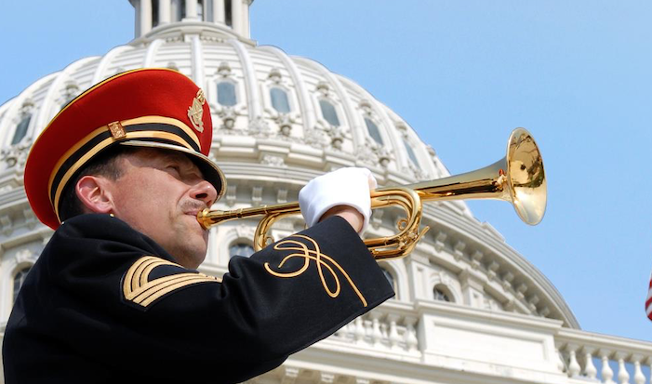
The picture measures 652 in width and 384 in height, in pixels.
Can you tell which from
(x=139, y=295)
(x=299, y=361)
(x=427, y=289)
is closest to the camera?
(x=139, y=295)

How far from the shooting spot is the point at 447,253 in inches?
1695

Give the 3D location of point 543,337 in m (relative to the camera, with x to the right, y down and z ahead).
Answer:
(2.89, 1.93, 23.64)

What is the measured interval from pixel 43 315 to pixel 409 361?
17562 mm

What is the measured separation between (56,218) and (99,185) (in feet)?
1.37

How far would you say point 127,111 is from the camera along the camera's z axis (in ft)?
15.8

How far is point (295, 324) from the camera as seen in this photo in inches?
161

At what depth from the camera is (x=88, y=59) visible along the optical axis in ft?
173

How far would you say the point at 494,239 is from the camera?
44.4 meters

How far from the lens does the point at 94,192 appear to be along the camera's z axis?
4.70 meters

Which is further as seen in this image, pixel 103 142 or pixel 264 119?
pixel 264 119

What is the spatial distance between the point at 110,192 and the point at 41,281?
1.27ft

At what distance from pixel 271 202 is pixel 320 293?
114ft

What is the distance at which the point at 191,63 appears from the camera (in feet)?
160

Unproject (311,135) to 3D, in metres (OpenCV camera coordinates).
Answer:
(-0.38, -1.44, 45.24)

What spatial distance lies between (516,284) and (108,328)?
41.0 metres

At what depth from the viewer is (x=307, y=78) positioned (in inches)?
1964

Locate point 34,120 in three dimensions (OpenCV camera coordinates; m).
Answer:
(-7.76, -1.91, 47.49)

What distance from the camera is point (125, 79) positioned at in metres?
4.89

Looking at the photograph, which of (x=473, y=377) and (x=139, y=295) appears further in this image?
(x=473, y=377)

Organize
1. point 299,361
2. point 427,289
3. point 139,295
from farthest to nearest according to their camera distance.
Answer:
1. point 427,289
2. point 299,361
3. point 139,295

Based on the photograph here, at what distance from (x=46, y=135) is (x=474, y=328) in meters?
18.8
